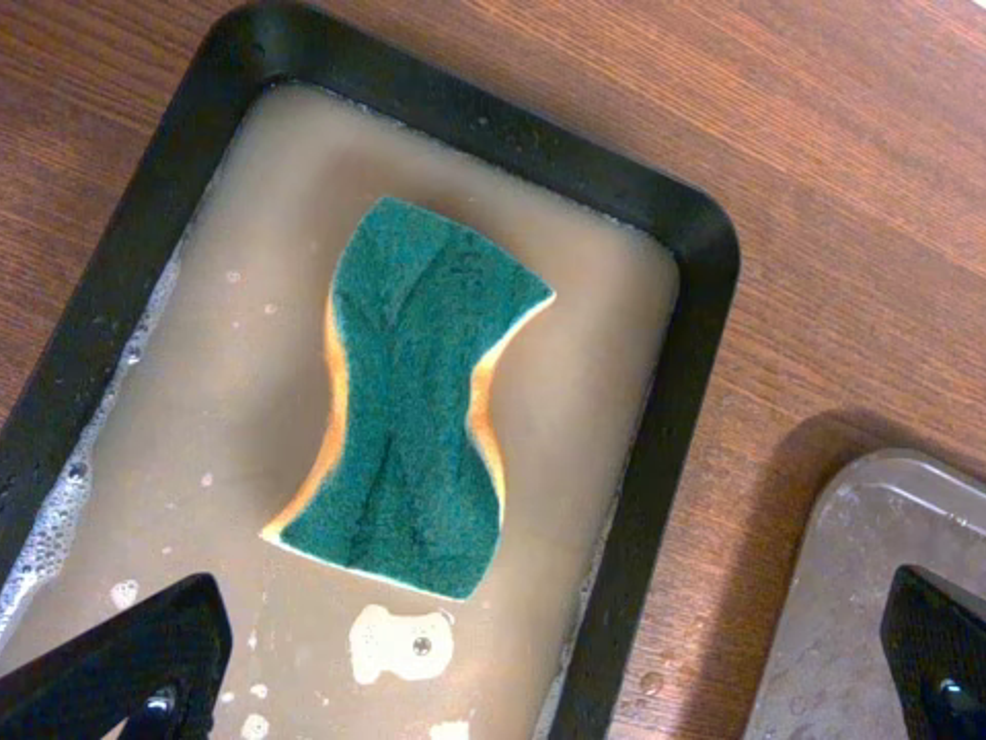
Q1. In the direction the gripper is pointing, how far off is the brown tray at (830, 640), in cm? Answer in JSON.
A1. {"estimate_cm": 12.7}

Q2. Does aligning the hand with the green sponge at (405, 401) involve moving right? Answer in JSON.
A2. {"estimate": false}

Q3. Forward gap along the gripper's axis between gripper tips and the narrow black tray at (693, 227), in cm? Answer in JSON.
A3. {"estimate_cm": 18.1}

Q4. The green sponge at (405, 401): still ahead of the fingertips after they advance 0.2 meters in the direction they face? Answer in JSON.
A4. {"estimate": false}

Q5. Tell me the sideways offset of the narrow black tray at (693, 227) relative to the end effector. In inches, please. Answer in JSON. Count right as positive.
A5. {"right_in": 2.0}

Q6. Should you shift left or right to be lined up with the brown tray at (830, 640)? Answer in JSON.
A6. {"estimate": "right"}

